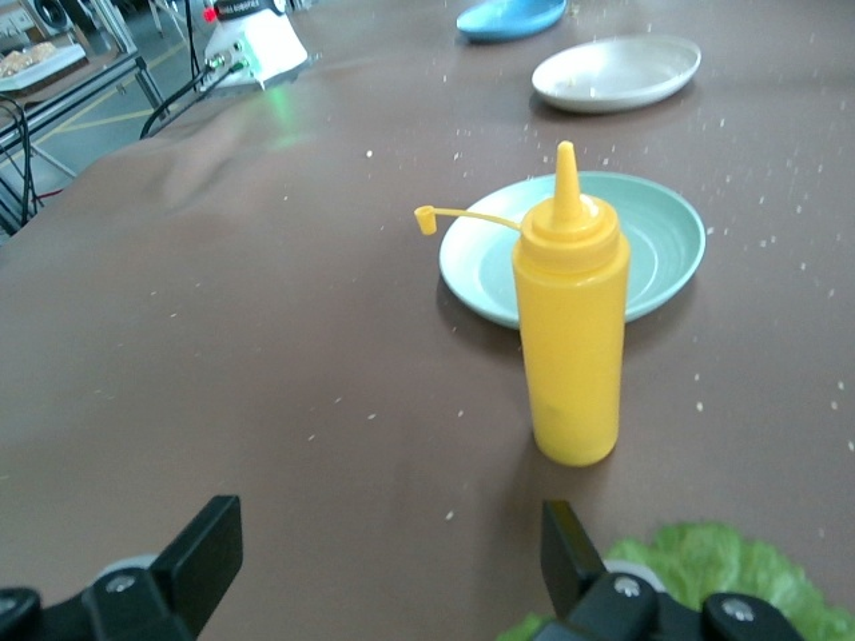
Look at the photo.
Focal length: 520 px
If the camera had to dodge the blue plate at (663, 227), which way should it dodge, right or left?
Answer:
left
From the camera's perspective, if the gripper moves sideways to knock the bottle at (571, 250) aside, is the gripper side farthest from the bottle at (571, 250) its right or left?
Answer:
left
